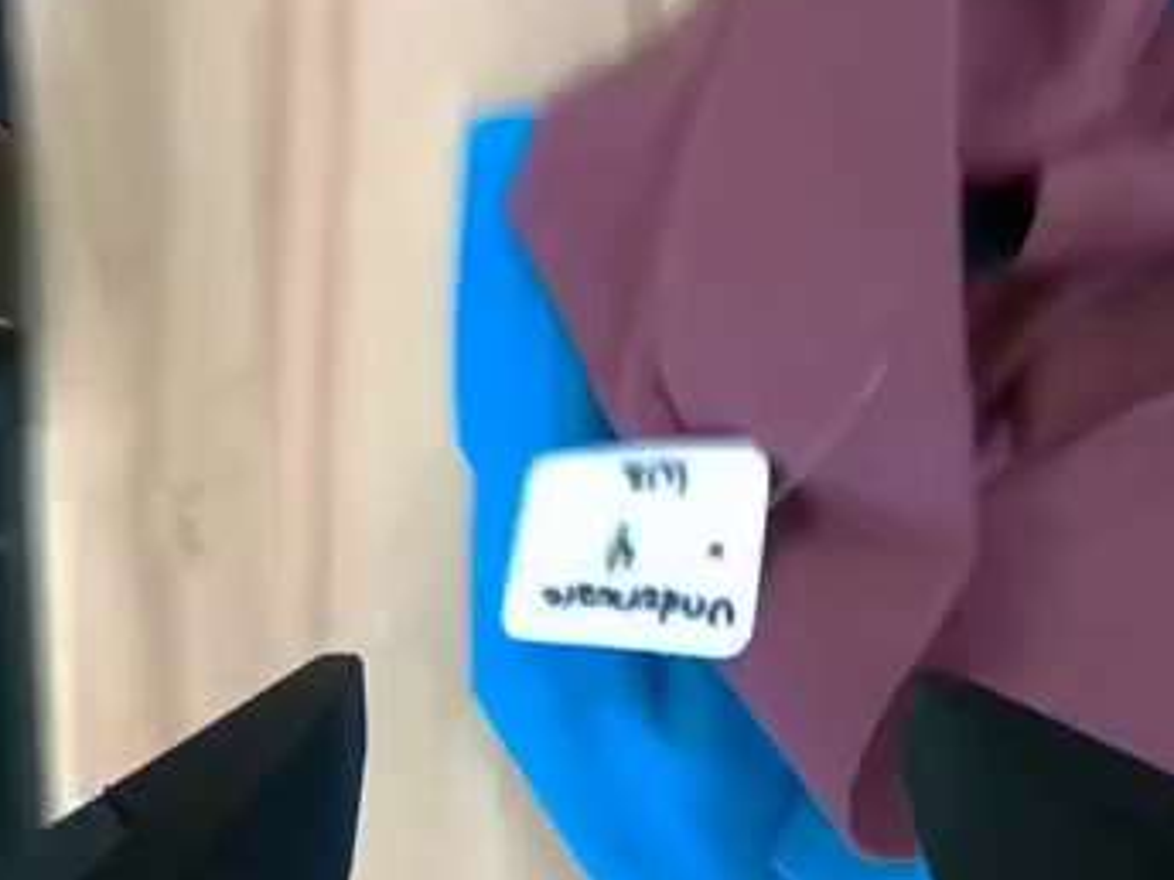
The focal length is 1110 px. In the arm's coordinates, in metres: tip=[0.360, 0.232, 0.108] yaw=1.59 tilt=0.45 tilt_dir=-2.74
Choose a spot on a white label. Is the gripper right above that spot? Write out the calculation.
White label: pixel (636, 547)
Going straight down, the gripper lands at: (680, 663)
Offset right in the image ≈ -0.008 m
Offset up in the image ≈ 0.018 m
Image right, in the arm's axes = (cos(yaw), sin(yaw)) = (cos(1.59), sin(1.59)) = (-0.019, 1.000)
Image up, in the arm's axes = (-sin(yaw), cos(yaw)) = (-1.000, -0.019)
Move = offset right · image right + offset up · image up = -0.008 · (-0.019, 1.000) + 0.018 · (-1.000, -0.019) = (-0.018, -0.008) m
Goal = tip + move = (0.360, 0.232) + (-0.018, -0.008) = (0.342, 0.224) m
Distance to move = √((-0.018)² + (-0.008)²) = 0.01970 m
Lined up (within 0.02 m)? 0.01970 < 0.02, so yes
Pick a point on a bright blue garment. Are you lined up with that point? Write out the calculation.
Bright blue garment: pixel (636, 823)
Going straight down, the gripper lands at: (680, 663)
Offset right in the image ≈ -0.010 m
Offset up in the image ≈ -0.031 m
Image right, in the arm's axes = (cos(yaw), sin(yaw)) = (cos(1.59), sin(1.59)) = (-0.019, 1.000)
Image up, in the arm's axes = (-sin(yaw), cos(yaw)) = (-1.000, -0.019)
Move = offset right · image right + offset up · image up = -0.010 · (-0.019, 1.000) + (-0.031) · (-1.000, -0.019) = (0.031, -0.009) m
Goal = tip + move = (0.360, 0.232) + (0.031, -0.009) = (0.391, 0.223) m
Distance to move = √(0.031² + (-0.009)²) = 0.032 m
Lined up (within 0.02 m)? 0.032 ≥ 0.02, so no
